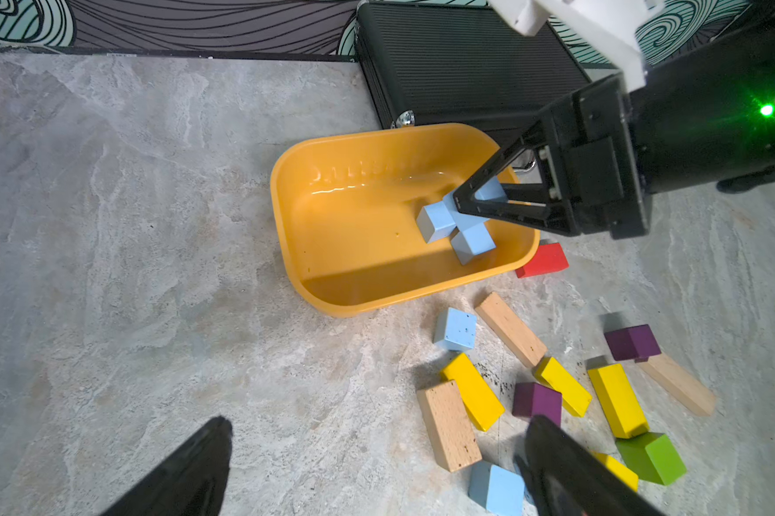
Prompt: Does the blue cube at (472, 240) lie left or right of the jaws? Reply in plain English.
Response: Right for the blue cube at (472, 240).

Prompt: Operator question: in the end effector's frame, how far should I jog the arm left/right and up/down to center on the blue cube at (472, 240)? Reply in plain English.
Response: The in-plane displacement from the gripper axis to the blue cube at (472, 240) amounts to 9.9 cm right and 3.8 cm down.

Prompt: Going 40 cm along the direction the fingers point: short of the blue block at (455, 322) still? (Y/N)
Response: N

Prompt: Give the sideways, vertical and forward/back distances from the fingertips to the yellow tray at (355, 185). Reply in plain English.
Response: To get to the yellow tray: 2.6 cm left, 0.2 cm up and 27.9 cm forward.

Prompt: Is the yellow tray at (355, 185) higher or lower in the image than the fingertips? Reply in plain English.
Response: The yellow tray at (355, 185) is higher in the image.

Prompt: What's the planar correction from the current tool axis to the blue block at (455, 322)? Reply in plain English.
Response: The sideways and vertical offset from the gripper's axis to the blue block at (455, 322) is 7.2 cm right and 8.9 cm down.

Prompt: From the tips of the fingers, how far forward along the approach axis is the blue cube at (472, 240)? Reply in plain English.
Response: I'd say 22.3 cm.

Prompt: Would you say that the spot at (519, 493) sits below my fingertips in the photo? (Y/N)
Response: Y.

